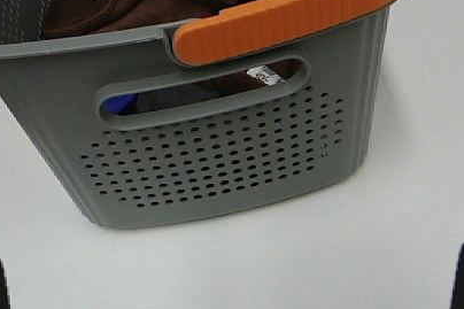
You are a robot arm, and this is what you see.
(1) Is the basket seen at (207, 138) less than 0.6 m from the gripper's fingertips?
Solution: yes
